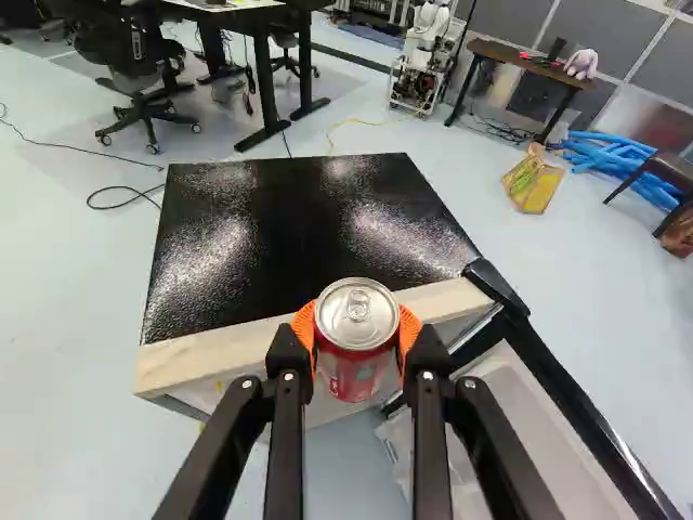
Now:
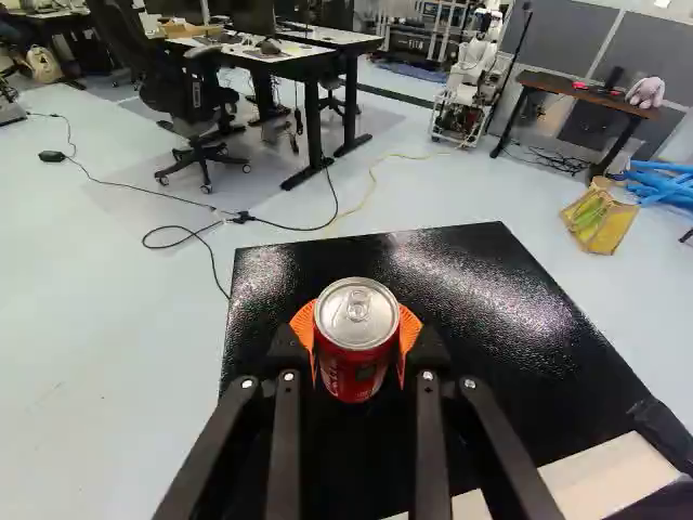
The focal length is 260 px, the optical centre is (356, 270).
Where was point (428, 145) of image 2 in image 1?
[385, 111]
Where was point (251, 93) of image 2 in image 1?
[199, 49]
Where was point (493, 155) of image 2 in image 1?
[447, 123]
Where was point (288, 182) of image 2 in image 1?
[242, 143]
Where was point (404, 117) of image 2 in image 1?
[362, 82]
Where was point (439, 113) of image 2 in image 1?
[396, 79]
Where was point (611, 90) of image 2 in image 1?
[552, 61]
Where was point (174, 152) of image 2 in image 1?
[116, 110]
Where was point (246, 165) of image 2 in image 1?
[195, 124]
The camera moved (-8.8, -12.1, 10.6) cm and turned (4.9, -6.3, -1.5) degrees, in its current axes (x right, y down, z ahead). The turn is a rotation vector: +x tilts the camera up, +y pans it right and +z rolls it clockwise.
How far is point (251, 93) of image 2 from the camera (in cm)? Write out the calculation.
In image 1: (199, 49)
Lens distortion: small
With the camera's turn undone = (199, 49) rotated by (-4.9, 6.3, 1.5) degrees = (249, 92)
Disparity in x = 249 - 251 = -2 px, too small to triangulate
Estimated depth ≈ 333.5 cm
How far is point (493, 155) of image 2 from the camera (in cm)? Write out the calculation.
In image 1: (447, 123)
Lens distortion: small
With the camera's turn undone = (447, 123) rotated by (-4.9, 6.3, 1.5) degrees = (479, 148)
Disparity in x = 479 - 493 = -14 px
Pixels from centre = 479 - 356 = 123 px
Depth = (focal length · move right - pixels from centre · move ahead) / disparity = (260 · (-8.8) - 123 · 10.6) / (-14) = (-2288 - 1303.8) / (-14) = -3591.8 / (-14) = 256.6 cm
